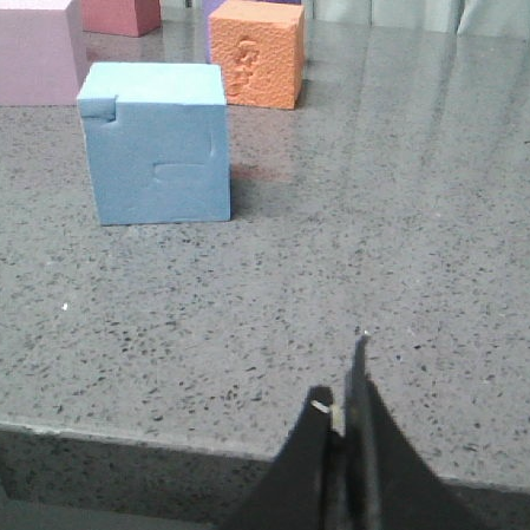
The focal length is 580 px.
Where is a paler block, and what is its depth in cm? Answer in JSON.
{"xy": [154, 117], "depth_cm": 25.3}
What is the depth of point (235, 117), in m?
0.407
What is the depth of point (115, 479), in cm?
18.0
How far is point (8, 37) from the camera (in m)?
0.370
